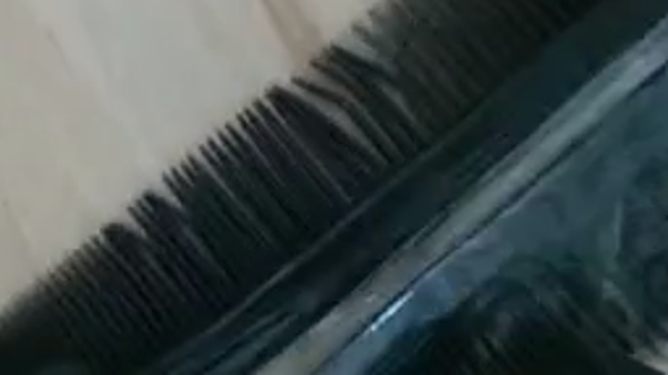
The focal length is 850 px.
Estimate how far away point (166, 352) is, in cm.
11.7
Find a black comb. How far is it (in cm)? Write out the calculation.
Pixel: (347, 156)
Edges: (266, 95), (392, 249)
Span in the image = √((392 - 266)² + (249 - 95)²) = 199 px
True span ≈ 2.8 cm
Depth = focal length · true span / span in the image = 850 · 2.8 / 199 = 12.0 cm
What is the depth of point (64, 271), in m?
0.12
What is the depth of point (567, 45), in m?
0.12
